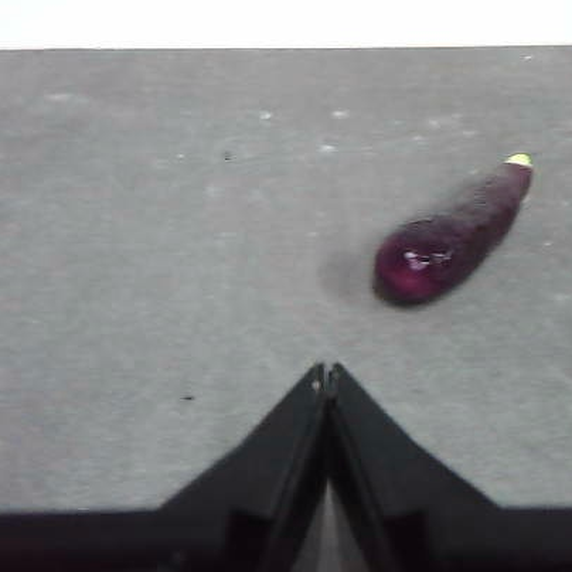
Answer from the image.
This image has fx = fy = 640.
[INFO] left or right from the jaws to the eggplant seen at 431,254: Right.
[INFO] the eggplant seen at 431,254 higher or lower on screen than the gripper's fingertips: Higher.
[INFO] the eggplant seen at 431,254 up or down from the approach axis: Down.
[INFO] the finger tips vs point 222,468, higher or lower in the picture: Higher.
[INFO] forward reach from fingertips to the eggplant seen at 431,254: 7.1 inches.
